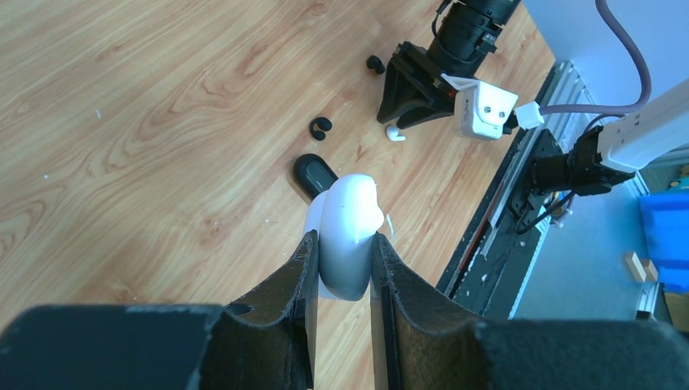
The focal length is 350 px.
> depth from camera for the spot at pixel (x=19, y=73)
28 cm
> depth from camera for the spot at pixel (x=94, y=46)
31 cm
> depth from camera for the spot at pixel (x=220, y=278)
34 cm
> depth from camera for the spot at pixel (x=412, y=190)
48 cm
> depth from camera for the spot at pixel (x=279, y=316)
7 cm
